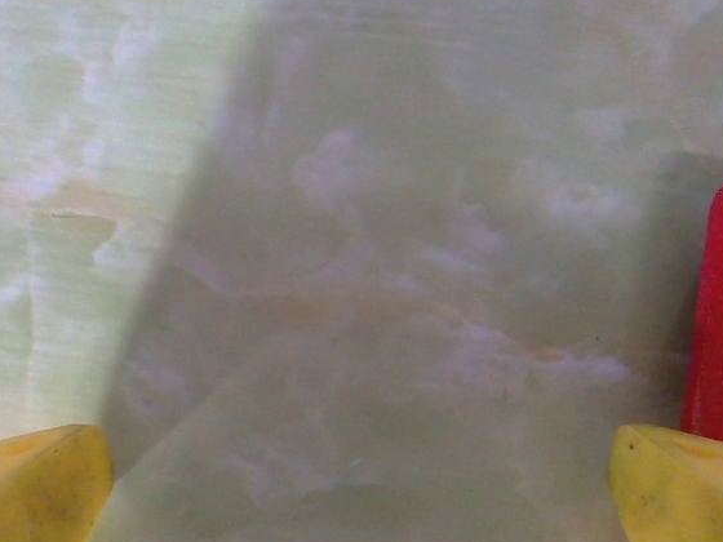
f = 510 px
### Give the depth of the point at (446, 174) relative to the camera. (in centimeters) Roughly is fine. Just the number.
10

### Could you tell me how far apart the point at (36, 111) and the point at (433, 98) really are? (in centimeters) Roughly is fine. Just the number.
8

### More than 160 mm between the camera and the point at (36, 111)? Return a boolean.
False

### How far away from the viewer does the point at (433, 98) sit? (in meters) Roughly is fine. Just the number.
0.10

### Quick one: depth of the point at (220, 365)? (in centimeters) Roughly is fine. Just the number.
10

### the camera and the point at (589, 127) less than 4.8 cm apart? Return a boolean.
False

